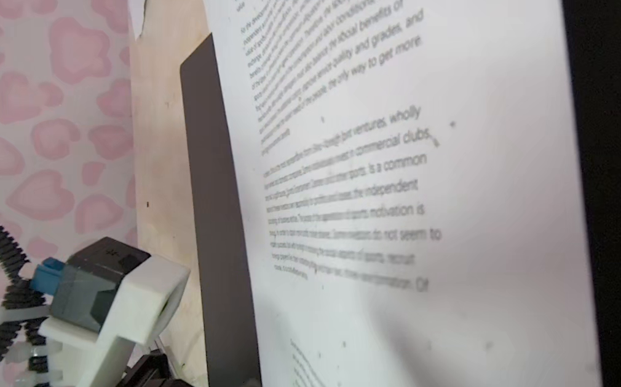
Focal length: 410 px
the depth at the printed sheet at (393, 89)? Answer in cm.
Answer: 10.5
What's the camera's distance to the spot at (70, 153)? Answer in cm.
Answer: 73.2
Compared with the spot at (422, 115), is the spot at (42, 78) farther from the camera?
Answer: Yes.
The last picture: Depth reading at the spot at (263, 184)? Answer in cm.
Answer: 22.5
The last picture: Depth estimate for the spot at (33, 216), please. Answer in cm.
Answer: 73.0
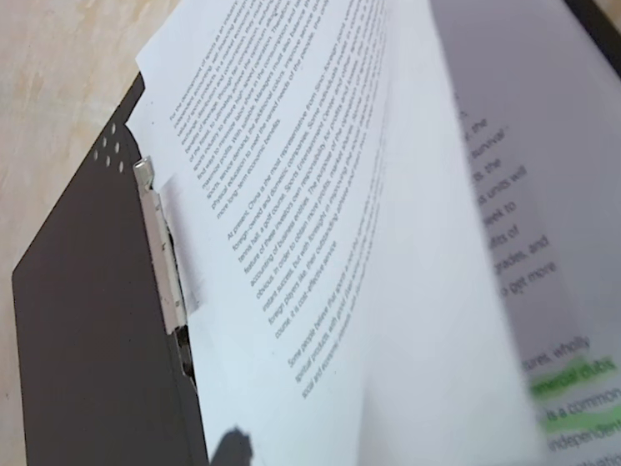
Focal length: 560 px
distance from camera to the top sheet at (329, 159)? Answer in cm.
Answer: 21.9
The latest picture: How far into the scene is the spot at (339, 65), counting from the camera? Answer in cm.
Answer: 21.5
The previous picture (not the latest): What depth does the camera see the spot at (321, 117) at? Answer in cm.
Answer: 14.9
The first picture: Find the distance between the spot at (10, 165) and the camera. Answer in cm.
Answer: 70.5
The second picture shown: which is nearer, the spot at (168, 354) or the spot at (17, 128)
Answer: spot at (168, 354)
